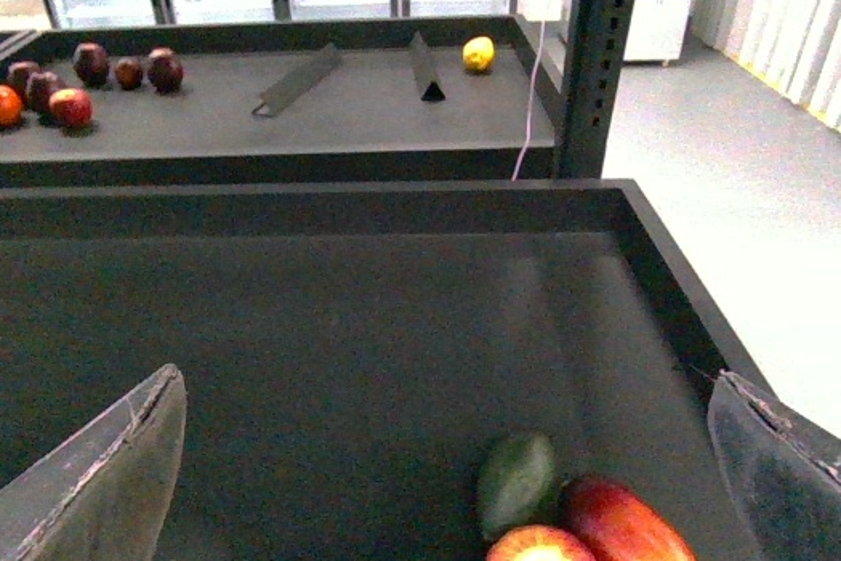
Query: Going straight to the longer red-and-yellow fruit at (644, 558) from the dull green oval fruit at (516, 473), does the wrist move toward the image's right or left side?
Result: right
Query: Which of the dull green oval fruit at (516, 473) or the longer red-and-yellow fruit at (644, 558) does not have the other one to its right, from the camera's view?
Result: the longer red-and-yellow fruit
